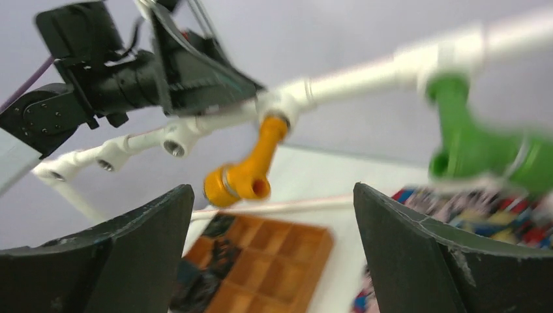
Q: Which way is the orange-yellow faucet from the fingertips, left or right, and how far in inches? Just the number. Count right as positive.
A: -1.1
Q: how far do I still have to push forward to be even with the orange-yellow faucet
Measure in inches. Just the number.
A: 1.7
